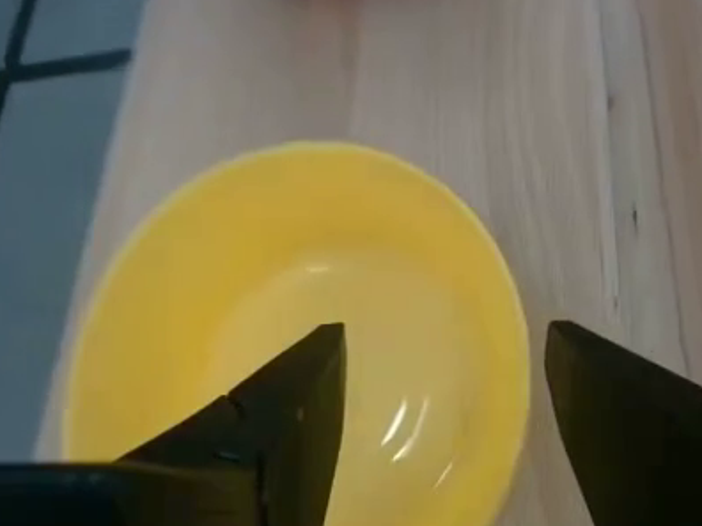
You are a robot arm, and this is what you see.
[request] The spot at <555, 85> — depth?
A) 7.3 in
B) 5.2 in
C) 10.3 in
[reply] A
[request] What is the Euclidean distance between the spot at <582, 39> and the spot at <296, 291>?
A) 5.0 in
B) 3.0 in
[reply] A
[request] Compute the depth of the spot at <227, 346> in camera coordinates.
A) 4.4 in
B) 7.3 in
C) 12.0 in
[reply] B
[request] Please determine whether the spot at <454, 482> is closer to the camera than the spot at <279, 34>.
A) No
B) Yes
[reply] B
[request] How far is the spot at <387, 379> from me, looking through this camera?
A) 19.8 in
B) 11.6 in
C) 33.8 in
D) 6.8 in
[reply] D
